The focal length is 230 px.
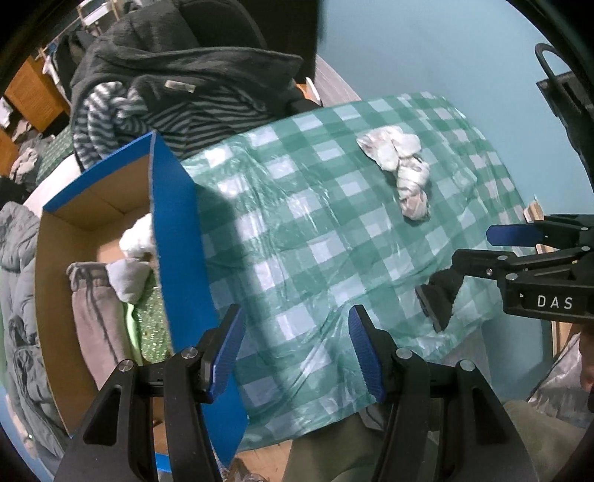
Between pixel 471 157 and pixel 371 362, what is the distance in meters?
0.407

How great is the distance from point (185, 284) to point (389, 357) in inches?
6.39

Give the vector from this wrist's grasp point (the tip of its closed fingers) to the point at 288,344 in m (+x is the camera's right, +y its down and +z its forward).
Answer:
(-0.007, 0.066, 0.096)

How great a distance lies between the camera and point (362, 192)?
0.885ft

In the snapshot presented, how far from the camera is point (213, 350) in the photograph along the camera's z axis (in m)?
0.079

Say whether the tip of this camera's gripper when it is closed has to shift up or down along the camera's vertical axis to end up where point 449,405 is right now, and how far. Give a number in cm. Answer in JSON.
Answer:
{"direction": "down", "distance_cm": 2.0}

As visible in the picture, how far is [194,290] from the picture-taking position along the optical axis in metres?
0.190

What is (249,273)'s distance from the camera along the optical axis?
0.807ft

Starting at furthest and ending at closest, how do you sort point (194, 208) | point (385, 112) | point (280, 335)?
1. point (385, 112)
2. point (194, 208)
3. point (280, 335)

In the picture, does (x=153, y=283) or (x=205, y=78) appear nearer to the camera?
(x=153, y=283)

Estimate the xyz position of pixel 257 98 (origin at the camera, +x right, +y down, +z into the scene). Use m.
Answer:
(-0.079, -0.318, 0.396)

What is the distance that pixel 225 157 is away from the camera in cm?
28.6

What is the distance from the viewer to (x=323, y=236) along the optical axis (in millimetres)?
256

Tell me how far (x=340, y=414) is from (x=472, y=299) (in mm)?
221

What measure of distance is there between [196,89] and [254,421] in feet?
1.777

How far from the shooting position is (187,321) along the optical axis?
0.154 metres

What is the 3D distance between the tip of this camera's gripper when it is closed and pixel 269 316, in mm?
113

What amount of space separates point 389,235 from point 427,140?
195 mm

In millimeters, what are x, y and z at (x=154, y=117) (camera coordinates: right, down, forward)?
(-299, -280, 353)

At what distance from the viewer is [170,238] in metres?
0.166

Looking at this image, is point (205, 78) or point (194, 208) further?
point (205, 78)

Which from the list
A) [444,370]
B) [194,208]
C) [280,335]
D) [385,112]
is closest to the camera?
[444,370]

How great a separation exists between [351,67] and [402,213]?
743 millimetres

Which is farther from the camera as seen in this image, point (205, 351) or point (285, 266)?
point (285, 266)

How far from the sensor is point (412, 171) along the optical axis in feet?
0.767

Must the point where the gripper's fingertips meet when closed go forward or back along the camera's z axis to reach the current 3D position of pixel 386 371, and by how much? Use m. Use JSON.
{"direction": "back", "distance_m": 0.062}

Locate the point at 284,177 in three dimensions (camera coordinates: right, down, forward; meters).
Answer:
(-0.014, -0.091, 0.276)
